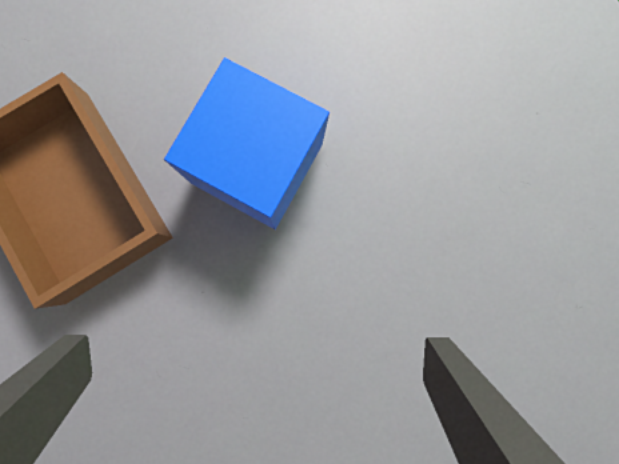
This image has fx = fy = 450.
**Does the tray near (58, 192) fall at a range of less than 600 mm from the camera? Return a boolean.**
True

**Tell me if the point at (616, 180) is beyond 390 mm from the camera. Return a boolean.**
False

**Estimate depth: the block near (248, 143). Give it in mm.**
Approx. 210 mm

